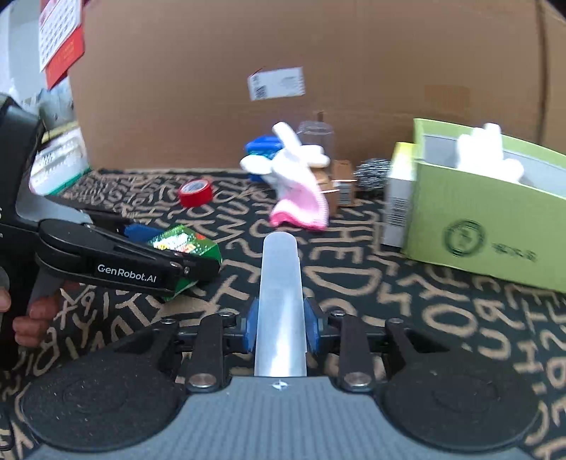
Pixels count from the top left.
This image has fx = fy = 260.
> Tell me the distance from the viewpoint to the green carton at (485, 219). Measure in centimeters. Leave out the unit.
15.0
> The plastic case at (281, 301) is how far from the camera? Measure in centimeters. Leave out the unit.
13.3
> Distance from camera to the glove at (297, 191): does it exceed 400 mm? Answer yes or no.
no
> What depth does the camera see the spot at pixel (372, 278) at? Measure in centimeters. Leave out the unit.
19.4
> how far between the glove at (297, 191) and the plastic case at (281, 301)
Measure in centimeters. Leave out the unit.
15.3
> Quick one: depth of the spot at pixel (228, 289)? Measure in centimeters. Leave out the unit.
20.0
